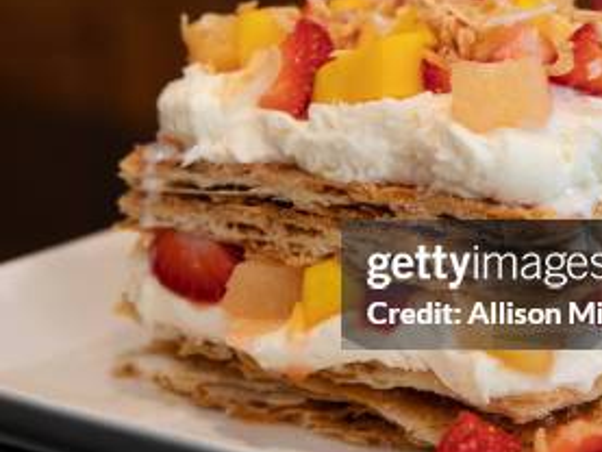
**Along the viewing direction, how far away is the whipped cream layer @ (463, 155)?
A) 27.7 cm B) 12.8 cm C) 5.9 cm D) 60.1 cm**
D)

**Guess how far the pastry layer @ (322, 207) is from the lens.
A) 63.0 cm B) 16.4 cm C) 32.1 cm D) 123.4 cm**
A)

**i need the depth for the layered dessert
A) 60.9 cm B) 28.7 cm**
A)

